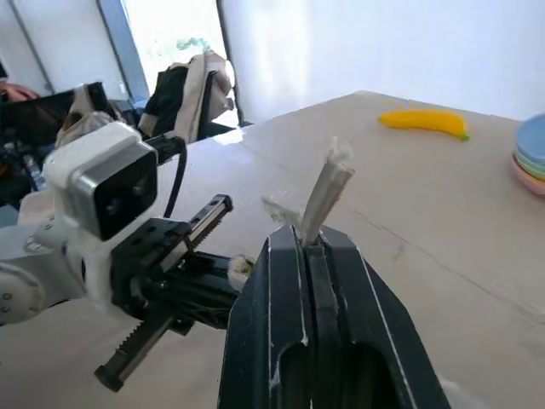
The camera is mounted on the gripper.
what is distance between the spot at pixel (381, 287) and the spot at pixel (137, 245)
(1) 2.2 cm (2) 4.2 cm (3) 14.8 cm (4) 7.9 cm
3
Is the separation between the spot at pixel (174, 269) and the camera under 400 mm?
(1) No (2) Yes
2
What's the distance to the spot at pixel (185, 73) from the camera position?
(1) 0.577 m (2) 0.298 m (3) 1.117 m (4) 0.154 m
3
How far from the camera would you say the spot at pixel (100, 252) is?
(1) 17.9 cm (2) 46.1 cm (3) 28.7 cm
1
